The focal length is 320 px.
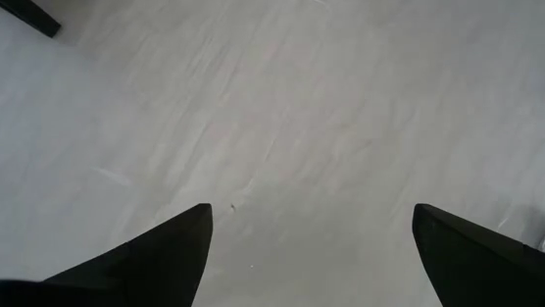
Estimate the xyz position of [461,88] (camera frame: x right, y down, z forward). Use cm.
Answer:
(13.0, -4.4, 21.4)

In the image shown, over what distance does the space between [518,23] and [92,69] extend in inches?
11.64

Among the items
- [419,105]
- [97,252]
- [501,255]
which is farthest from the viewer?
[419,105]

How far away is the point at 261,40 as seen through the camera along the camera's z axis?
215mm

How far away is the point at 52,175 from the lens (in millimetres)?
197

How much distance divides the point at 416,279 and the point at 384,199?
0.05m

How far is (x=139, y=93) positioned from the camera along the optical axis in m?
0.21

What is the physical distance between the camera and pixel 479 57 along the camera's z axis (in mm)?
218

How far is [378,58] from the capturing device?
0.22 metres

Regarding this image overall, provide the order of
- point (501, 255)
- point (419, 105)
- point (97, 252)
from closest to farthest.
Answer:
point (501, 255), point (97, 252), point (419, 105)

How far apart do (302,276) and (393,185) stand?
8.2 cm

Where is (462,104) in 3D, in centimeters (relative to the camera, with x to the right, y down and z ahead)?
(12.9, -3.3, 21.3)

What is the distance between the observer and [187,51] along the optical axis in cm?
21.2

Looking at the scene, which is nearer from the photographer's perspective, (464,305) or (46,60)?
(464,305)

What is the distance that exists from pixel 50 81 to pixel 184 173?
0.10m

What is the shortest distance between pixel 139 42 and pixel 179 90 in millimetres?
43

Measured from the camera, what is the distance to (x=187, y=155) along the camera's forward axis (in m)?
0.20

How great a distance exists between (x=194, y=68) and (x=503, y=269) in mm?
194

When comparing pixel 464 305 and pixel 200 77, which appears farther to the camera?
pixel 200 77

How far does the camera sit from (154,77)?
0.683 feet

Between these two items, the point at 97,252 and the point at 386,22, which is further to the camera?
the point at 386,22

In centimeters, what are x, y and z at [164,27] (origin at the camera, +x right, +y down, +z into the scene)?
(-7.2, -8.3, 21.4)

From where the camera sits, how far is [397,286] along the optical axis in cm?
19.3
